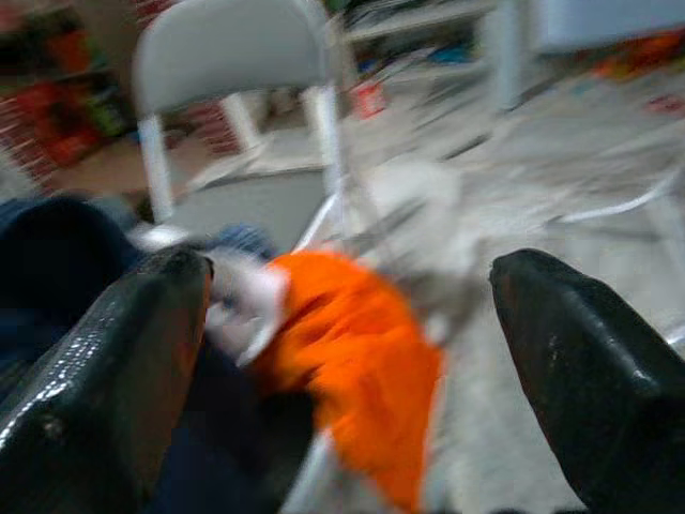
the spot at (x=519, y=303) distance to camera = 9.0 cm
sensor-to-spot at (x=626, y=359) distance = 6.0 cm
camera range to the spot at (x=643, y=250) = 97.9 cm
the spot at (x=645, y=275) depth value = 92.5 cm
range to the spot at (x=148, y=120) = 89.7 cm
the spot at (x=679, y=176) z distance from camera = 86.2 cm
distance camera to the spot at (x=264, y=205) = 79.3 cm
